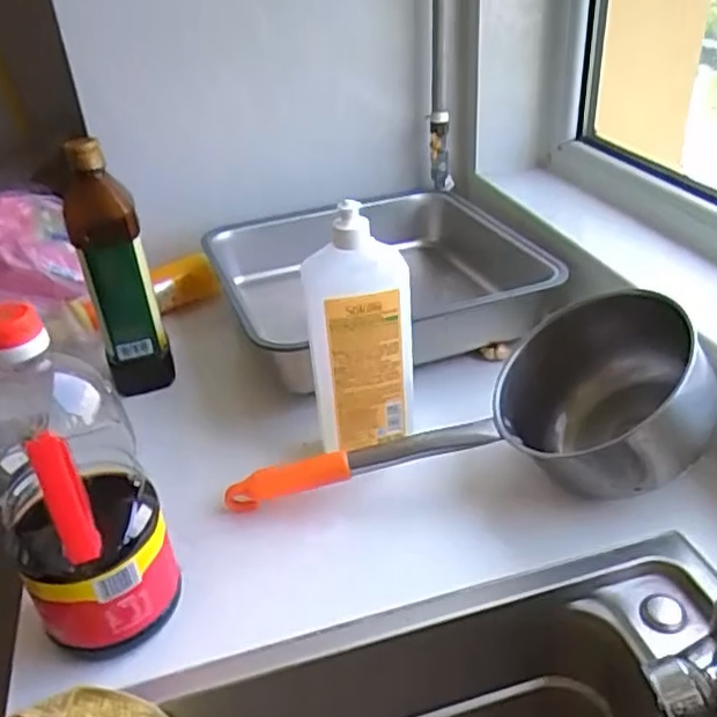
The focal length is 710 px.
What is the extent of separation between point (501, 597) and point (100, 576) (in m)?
0.289

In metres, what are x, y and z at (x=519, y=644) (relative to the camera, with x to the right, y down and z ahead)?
(0.127, 0.225, 0.558)

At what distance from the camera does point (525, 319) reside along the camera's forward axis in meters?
0.754

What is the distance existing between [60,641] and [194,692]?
0.341 feet

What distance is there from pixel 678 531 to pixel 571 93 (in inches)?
29.21

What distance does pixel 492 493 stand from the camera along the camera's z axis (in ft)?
1.978

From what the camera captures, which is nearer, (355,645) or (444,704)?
(355,645)

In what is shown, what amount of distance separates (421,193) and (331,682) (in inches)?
26.10

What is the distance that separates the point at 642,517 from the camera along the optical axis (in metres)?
0.579

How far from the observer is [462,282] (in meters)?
0.938

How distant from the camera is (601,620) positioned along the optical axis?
54.1 cm

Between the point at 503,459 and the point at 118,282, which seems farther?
the point at 118,282

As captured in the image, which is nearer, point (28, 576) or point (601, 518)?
point (28, 576)

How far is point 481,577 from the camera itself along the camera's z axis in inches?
21.71

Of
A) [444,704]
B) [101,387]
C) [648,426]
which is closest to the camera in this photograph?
[101,387]

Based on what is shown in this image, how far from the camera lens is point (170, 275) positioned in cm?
94.8

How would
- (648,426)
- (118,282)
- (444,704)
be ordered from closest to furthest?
1. (648,426)
2. (444,704)
3. (118,282)

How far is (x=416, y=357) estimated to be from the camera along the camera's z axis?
0.760 metres

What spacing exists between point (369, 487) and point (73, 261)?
1.742ft

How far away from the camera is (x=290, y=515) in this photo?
62.4cm

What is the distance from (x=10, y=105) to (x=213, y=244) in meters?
0.448

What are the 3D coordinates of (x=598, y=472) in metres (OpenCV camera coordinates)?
(0.186, 0.088, 0.550)

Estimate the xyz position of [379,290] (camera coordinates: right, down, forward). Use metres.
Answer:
(0.017, -0.055, 0.574)
